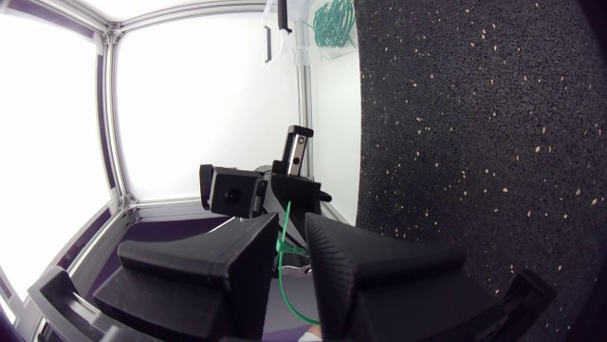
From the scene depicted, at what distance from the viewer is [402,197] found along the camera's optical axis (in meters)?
0.32

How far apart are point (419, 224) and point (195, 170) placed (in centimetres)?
72.3

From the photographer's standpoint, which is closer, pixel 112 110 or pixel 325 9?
pixel 325 9

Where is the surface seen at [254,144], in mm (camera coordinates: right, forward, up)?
(-145, 774, 55)

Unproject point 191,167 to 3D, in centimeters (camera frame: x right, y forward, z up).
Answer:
(-38.1, 73.1, -2.8)

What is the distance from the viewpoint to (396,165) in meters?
0.33

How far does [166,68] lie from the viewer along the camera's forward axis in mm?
622

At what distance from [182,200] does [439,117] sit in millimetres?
815

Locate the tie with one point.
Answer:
(285, 249)

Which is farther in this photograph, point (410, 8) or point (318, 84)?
point (318, 84)

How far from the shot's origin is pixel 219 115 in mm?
716

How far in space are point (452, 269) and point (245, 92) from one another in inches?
30.02

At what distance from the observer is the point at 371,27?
0.33 metres

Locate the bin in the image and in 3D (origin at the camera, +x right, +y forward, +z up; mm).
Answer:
[326, 19], at (67, 377, 292)

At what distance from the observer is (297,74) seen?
73.8 centimetres

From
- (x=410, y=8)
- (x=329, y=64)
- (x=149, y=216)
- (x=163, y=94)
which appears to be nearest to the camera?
(x=410, y=8)

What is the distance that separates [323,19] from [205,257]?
0.47m

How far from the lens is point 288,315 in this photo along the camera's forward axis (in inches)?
48.59

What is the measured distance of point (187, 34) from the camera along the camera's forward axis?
1.999 feet
